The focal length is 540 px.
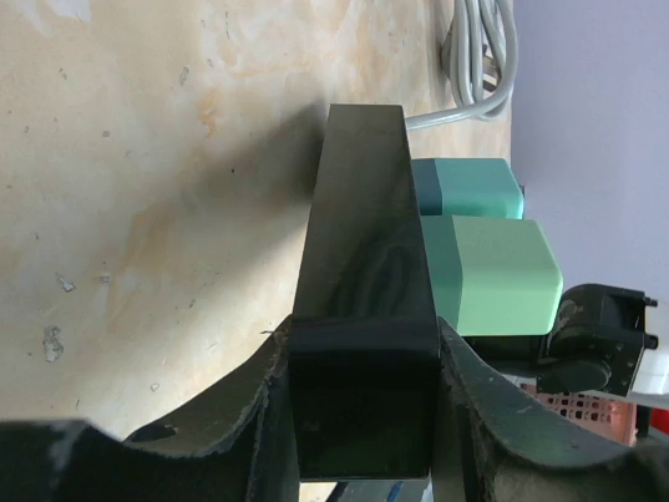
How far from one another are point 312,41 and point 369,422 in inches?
6.71

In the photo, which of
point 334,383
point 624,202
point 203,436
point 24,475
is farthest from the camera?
point 624,202

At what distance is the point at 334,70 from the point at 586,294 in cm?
31.1

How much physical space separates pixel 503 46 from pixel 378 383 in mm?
345

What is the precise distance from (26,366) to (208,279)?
65 mm

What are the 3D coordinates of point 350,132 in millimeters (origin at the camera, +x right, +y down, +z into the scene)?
(7, -45, 205)

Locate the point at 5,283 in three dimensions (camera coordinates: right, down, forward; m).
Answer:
(-0.075, 0.007, 0.126)

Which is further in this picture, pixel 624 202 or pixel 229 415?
pixel 624 202

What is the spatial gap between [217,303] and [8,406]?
7.4cm

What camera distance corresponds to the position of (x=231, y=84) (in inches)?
7.38

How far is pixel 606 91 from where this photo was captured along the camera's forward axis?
64.0 cm

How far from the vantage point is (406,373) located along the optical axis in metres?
0.108

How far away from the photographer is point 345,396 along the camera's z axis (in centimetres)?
11.1

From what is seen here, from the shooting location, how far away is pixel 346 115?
0.728 ft

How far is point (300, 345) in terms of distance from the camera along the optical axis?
0.110 meters

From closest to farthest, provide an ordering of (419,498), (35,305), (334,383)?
(334,383)
(35,305)
(419,498)

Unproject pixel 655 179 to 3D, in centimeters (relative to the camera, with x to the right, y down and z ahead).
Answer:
(40.6, -9.0, 65.3)

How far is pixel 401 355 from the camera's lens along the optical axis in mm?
108

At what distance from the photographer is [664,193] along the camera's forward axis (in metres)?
0.655

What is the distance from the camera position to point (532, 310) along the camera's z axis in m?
0.168

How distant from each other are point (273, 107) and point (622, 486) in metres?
0.191

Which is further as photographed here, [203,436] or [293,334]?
[293,334]

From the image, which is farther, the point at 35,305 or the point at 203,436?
the point at 35,305
